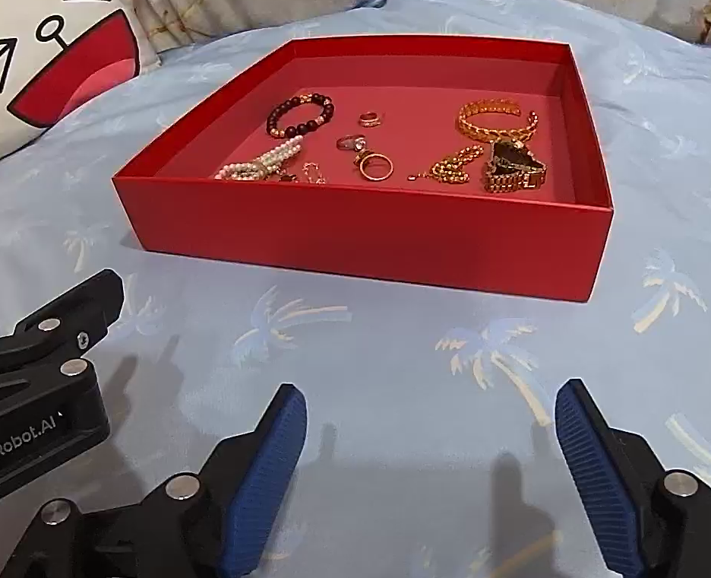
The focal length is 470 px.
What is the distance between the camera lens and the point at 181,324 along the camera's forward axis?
0.209 metres

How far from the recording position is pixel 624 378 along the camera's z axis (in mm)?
157

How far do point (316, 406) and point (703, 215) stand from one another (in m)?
0.237

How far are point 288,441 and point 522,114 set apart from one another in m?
0.308

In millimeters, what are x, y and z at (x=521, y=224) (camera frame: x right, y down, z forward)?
(63, -24, 170)

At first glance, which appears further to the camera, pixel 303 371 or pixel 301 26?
pixel 301 26

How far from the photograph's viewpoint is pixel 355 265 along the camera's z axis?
21.2cm

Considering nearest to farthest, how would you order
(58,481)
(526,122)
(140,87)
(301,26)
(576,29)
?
(58,481) < (526,122) < (576,29) < (140,87) < (301,26)

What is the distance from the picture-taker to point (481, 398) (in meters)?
0.162

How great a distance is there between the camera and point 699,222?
214mm

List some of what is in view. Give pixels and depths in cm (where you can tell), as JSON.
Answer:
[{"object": "gold cuff", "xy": [495, 122], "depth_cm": 31.6}, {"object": "shallow red box", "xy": [369, 235], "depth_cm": 19.6}, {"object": "gold watch", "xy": [513, 167], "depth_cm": 24.9}, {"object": "dark bead bracelet", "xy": [299, 115]}, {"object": "gold chain", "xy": [453, 167]}, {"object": "cat-face pillow", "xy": [27, 52]}]

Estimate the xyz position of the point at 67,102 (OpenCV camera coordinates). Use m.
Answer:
(-0.358, -0.216, 0.460)

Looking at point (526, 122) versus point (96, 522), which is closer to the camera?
point (96, 522)

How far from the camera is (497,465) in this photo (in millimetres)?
142

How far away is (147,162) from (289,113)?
0.153 metres

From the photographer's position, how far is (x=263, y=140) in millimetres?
336

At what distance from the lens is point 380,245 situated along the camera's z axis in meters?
0.199

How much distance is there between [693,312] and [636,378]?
0.053m
